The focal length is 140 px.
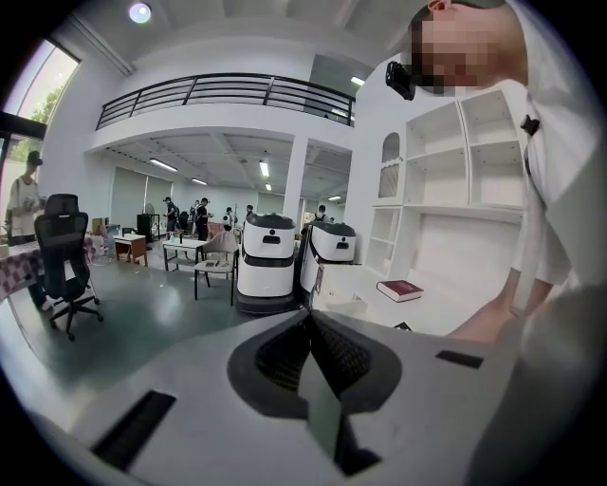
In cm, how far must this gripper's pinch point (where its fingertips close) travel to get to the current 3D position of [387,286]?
71.2

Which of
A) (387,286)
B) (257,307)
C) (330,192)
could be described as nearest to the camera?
(387,286)

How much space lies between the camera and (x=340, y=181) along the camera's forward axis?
408.0 centimetres

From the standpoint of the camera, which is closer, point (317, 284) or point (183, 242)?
point (317, 284)

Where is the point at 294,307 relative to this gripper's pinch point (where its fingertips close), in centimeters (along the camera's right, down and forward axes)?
(-15.0, 71.0, 144.2)

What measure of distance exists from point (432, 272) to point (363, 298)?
0.66 meters

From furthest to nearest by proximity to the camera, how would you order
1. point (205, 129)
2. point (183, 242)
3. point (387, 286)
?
point (183, 242) > point (205, 129) > point (387, 286)

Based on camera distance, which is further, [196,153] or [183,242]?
[196,153]

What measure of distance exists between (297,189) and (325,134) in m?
1.01

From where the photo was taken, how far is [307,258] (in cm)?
169.5

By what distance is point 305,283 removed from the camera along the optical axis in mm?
1708

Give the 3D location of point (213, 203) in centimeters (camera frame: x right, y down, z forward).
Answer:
(-301.8, -120.6, 410.1)

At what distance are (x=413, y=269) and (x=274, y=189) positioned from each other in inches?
162.12

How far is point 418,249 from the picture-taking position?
0.95 m

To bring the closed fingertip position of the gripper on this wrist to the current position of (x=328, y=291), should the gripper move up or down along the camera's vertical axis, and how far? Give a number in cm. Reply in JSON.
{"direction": "down", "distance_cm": 30.0}

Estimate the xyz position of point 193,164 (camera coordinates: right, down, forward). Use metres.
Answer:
(-3.561, -2.401, 3.513)

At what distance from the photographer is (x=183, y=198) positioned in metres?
3.82

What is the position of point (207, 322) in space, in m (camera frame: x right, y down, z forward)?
(-0.969, 0.795, 1.118)

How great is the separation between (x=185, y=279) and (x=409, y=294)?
2.66 m

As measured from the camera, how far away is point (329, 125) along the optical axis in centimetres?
191.0

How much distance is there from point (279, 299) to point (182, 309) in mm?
1086

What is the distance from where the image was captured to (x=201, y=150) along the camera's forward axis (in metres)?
2.71

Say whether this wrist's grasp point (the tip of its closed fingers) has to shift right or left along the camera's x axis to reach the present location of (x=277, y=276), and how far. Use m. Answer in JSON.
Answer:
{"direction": "left", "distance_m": 0.305}

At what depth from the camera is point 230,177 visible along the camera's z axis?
3.88 meters

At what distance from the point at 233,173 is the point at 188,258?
2.95 m

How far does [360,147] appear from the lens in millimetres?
1836

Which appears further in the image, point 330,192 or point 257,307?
point 330,192
